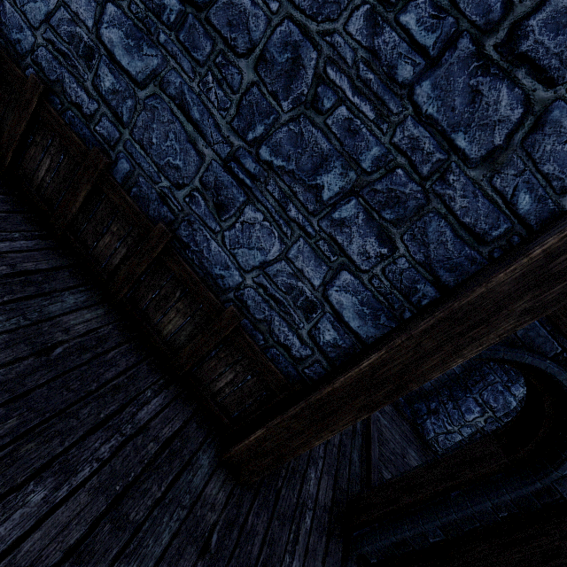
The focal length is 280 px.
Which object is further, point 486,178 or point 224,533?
point 224,533

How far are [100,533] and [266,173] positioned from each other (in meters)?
2.77

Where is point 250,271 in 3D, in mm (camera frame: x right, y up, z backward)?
(-298, 107, -2539)

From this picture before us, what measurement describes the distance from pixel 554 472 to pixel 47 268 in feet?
16.0

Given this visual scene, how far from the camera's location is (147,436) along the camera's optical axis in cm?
243

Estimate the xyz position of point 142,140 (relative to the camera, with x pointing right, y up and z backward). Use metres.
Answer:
(-1.28, 1.30, -2.57)

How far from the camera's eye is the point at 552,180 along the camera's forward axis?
71.2 inches

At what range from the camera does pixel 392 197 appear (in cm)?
209

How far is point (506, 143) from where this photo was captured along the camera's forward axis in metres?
1.84

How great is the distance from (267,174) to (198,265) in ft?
3.43

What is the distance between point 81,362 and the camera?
243cm

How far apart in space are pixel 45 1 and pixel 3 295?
266 centimetres

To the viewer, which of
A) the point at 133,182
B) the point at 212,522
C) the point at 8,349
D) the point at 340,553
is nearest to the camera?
the point at 8,349

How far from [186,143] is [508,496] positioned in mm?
4176

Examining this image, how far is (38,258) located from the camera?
9.07ft

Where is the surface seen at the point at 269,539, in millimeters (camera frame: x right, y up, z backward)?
(-127, -2370, -2629)

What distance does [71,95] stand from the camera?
268cm

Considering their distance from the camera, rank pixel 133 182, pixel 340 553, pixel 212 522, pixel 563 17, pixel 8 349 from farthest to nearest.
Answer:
1. pixel 340 553
2. pixel 133 182
3. pixel 212 522
4. pixel 8 349
5. pixel 563 17

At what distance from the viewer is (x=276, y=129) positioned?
222cm

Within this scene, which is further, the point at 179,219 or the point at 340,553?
the point at 340,553

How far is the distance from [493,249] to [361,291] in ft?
3.11

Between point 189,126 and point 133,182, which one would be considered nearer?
point 189,126

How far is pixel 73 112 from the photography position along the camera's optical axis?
2717 mm
